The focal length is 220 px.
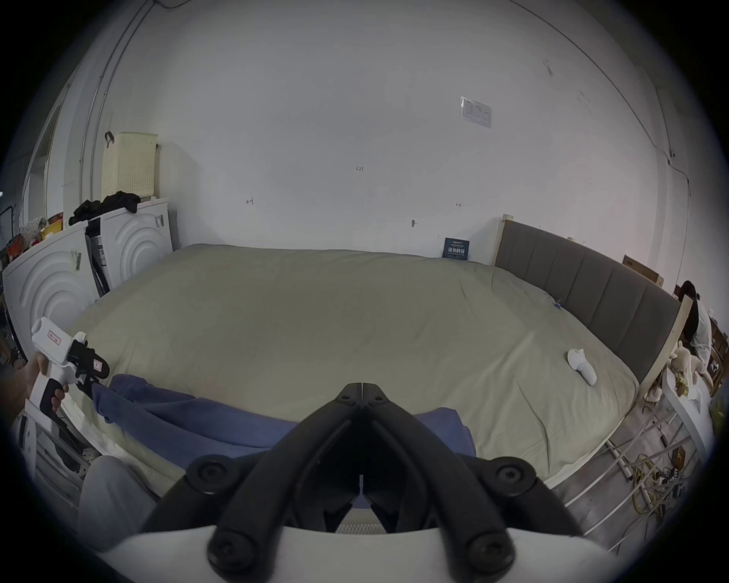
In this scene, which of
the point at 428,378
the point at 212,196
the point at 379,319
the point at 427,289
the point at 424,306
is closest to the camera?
the point at 428,378

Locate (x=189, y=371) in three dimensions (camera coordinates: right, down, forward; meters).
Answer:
(-0.350, 0.158, 0.318)

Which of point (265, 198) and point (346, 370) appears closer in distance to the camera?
point (346, 370)

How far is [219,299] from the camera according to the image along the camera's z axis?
57.0 centimetres

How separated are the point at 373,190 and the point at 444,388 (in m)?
1.07

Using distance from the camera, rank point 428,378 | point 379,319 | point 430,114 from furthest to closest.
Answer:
point 430,114 → point 379,319 → point 428,378

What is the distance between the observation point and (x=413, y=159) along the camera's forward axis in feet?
3.44

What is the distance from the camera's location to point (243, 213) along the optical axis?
1.13 m

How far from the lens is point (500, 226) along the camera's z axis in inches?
46.39

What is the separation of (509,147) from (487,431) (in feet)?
5.12

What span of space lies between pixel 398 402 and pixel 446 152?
1.28 m

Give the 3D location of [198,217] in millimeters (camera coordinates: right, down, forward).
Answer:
(-1111, -498, 1106)

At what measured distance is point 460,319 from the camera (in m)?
0.60

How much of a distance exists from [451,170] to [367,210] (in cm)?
56.2

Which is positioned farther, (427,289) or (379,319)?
(427,289)

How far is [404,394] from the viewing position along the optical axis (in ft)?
1.16

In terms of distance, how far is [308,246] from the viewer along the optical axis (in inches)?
48.82

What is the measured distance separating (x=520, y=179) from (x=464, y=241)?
62.5cm

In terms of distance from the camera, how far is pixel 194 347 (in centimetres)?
37.7

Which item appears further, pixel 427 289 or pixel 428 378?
pixel 427 289

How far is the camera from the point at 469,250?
1285 millimetres

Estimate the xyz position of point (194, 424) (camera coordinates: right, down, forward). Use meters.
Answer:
(-0.243, 0.190, 0.205)

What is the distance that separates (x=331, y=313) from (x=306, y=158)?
0.95 metres
